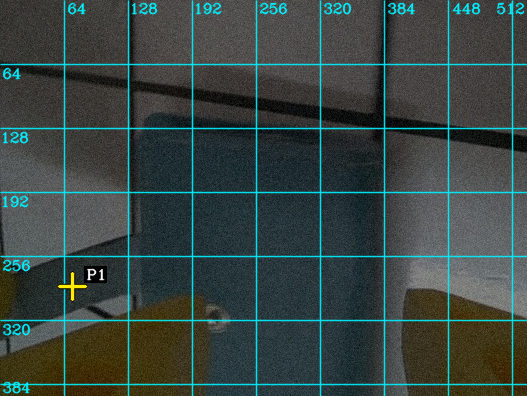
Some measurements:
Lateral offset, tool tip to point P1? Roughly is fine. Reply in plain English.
About 67 millimetres to the left.
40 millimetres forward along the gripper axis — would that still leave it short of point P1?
Yes
